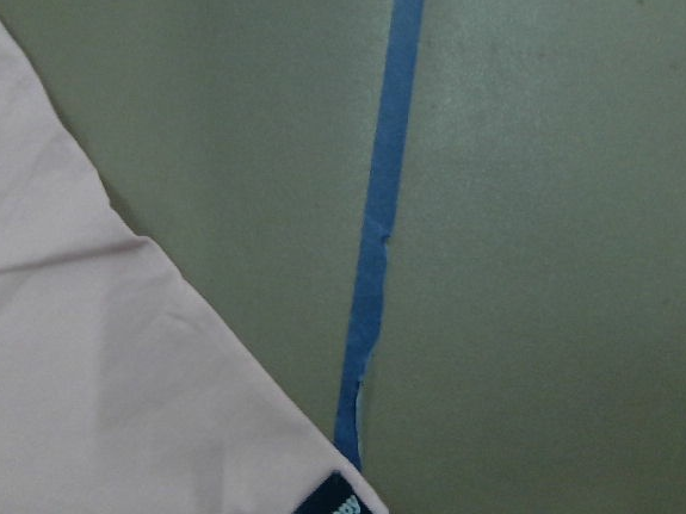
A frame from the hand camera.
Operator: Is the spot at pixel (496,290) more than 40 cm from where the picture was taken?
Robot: Nope
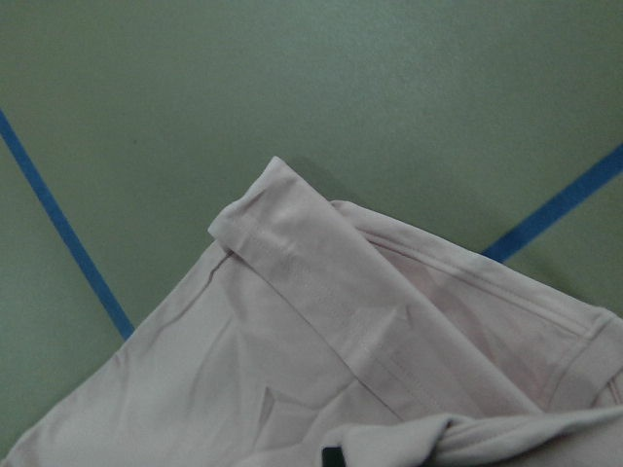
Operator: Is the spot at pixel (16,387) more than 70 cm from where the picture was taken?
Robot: Nope
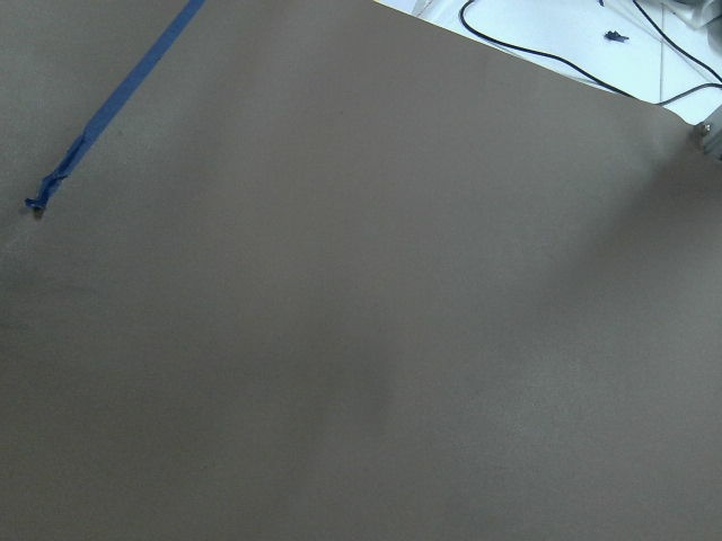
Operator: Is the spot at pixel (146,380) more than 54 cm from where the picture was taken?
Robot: Nope
